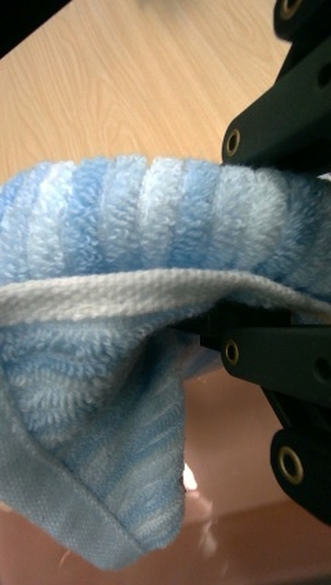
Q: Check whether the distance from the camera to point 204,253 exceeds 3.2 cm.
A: Yes.
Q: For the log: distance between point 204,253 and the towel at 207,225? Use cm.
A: Around 0.6 cm.
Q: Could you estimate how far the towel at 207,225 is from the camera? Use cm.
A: Around 6.6 cm.
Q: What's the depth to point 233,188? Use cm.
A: Around 6.6 cm.
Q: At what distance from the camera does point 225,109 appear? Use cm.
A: Around 30.1 cm.
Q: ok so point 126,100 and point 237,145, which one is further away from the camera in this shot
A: Point 126,100.
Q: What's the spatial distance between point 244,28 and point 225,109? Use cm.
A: Around 10.8 cm.
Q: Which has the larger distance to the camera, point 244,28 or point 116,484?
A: Point 244,28.
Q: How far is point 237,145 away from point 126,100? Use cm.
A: Around 35.7 cm.
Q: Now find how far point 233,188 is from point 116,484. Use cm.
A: Around 8.6 cm.
